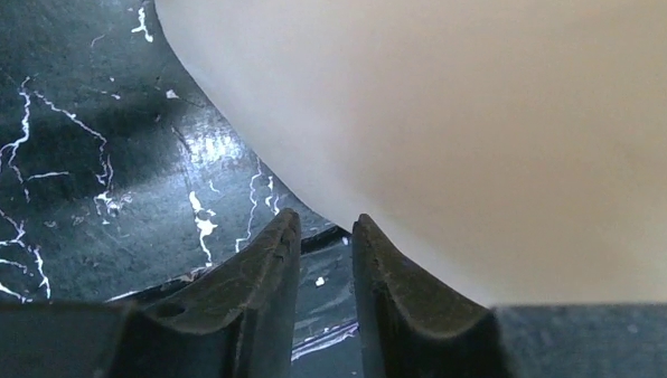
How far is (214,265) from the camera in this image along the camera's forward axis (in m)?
0.274

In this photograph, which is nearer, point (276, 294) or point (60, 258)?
point (276, 294)

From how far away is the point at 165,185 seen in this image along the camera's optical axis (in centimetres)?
25.0

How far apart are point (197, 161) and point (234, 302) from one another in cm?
18.4

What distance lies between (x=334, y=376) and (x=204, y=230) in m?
0.143

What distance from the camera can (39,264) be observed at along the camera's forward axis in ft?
0.766

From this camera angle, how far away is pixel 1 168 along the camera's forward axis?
216 millimetres

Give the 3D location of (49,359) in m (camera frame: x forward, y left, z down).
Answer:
(0.032, 0.019, 0.011)

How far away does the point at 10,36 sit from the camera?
204mm

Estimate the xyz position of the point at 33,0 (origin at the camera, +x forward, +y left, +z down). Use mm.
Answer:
(204, 131, -82)

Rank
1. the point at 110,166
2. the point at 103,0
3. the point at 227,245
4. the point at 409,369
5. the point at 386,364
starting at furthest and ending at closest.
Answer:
the point at 227,245, the point at 110,166, the point at 103,0, the point at 386,364, the point at 409,369

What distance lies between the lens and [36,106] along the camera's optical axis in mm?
215

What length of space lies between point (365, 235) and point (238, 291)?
0.156 feet

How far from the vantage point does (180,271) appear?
26.7cm

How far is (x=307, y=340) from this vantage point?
1.043ft

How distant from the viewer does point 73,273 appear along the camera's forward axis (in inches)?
9.51

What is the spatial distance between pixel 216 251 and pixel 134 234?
0.045 meters

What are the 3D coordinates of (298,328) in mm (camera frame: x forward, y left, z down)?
(312, 22, 88)

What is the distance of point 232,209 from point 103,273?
7.3 cm

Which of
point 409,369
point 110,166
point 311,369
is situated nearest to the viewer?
point 409,369

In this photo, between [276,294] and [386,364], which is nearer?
[386,364]

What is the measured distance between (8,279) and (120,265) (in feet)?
0.162

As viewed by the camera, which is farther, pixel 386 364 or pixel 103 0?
pixel 103 0
